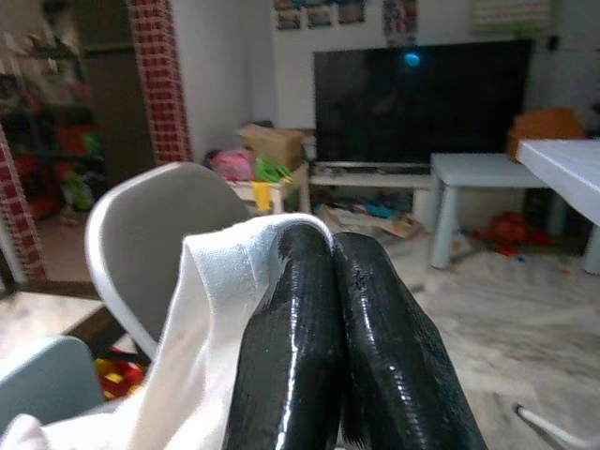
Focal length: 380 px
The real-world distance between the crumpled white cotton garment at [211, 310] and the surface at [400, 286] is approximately 5.3 cm.
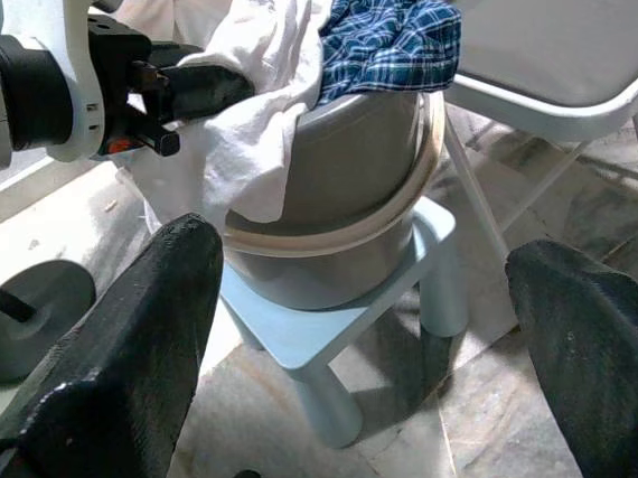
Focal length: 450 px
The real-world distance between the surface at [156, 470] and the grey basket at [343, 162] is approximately 28.0 cm.
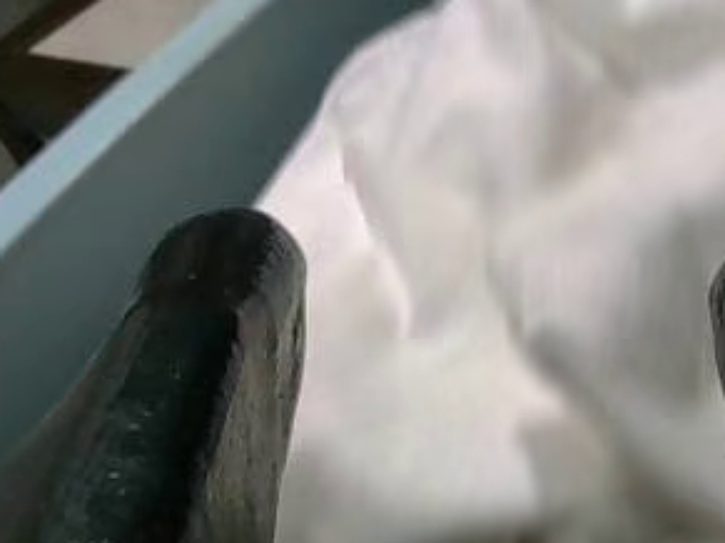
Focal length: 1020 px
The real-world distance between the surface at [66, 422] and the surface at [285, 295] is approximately 3.2 cm.
